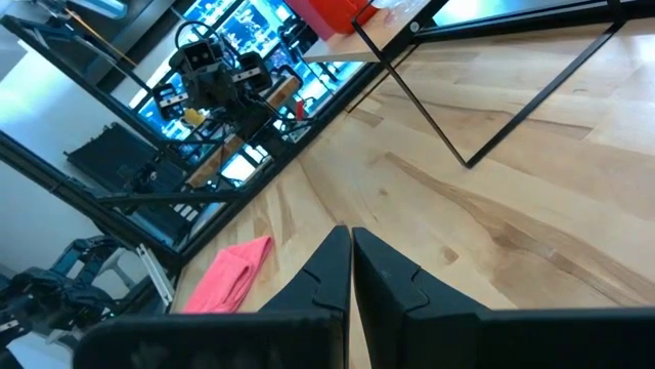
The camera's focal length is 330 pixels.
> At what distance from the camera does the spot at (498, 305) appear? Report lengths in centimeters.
Somewhere near 22.2 cm.
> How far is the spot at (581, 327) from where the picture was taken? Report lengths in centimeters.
Close to 3.6 cm.
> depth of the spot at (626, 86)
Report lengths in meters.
Its depth is about 0.269 m.
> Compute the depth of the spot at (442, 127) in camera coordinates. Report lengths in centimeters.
41.7 cm.
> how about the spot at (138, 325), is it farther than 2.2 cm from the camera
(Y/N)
Y.
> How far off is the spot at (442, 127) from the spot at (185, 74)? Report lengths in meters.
That's roughly 0.430 m.
